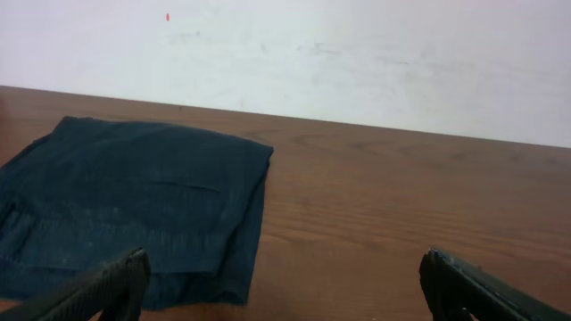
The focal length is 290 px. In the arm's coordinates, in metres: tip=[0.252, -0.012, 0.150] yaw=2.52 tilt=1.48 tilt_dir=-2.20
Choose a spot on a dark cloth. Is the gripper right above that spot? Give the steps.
Dark cloth: at (116, 186)
Going straight down, the gripper lands: below the picture
Gap right in the picture ≈ -0.160 m
Gap up in the picture ≈ 0.173 m
Picture right, in the arm's axes = (cos(yaw), sin(yaw)) = (cos(2.52), sin(2.52)) = (-0.813, 0.582)
Picture up, in the arm's axes = (-sin(yaw), cos(yaw)) = (-0.582, -0.813)
Move = gap right × picture right + gap up × picture up = -0.160 × (-0.813, 0.582) + 0.173 × (-0.582, -0.813) = (0.029, -0.234) m
Target = tip + move = (0.252, -0.012) + (0.029, -0.234) = (0.281, -0.246) m
Length of the move = √(0.029² + (-0.234)²) = 0.236 m
Lined up (within 0.02 m)? 0.236 ≥ 0.02, so no
